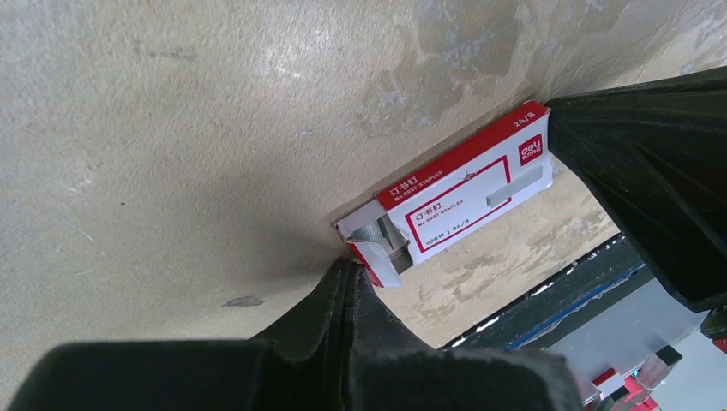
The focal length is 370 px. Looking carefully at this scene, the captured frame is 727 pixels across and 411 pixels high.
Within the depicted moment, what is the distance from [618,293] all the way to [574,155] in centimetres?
25.7

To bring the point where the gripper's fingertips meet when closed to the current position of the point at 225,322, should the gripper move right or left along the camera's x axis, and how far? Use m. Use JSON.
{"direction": "left", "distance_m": 0.047}

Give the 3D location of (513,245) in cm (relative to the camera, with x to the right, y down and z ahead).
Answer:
(8.0, 2.0, 20.3)

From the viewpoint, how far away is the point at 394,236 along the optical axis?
13.9cm

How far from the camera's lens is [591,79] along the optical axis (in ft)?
0.480

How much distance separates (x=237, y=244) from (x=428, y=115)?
0.076 meters

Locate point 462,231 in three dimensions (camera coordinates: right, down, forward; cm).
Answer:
(3.7, 0.9, 14.8)

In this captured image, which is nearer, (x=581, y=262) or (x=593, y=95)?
(x=593, y=95)

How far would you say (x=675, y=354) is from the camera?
0.630 meters

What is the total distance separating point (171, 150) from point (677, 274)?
0.151 m

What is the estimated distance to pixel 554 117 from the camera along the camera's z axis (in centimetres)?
13.0

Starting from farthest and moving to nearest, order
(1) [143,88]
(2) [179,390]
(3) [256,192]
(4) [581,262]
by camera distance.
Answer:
1. (4) [581,262]
2. (3) [256,192]
3. (1) [143,88]
4. (2) [179,390]

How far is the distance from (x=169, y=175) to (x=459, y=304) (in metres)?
0.175

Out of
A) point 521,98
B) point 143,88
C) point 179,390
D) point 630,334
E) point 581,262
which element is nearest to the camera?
point 179,390

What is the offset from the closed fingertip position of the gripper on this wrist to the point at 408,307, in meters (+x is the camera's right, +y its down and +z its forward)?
(0.029, 0.028, 0.047)

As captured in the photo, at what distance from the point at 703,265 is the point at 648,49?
0.308ft

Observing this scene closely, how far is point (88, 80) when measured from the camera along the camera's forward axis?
78mm

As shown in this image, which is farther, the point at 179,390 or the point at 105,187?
the point at 105,187

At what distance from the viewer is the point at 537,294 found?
0.842 ft

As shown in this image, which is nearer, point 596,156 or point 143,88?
point 143,88

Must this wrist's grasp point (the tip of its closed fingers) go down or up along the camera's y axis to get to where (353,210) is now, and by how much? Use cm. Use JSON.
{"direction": "up", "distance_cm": 2.4}

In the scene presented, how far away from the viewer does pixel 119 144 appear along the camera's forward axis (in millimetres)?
88

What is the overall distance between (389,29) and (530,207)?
12.6cm

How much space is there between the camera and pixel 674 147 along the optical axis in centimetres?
10.1

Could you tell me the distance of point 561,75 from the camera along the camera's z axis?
0.138m

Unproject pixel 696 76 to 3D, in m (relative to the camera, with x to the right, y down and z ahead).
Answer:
(0.094, -0.038, 0.104)

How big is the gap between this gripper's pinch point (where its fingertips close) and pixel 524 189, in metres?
0.078
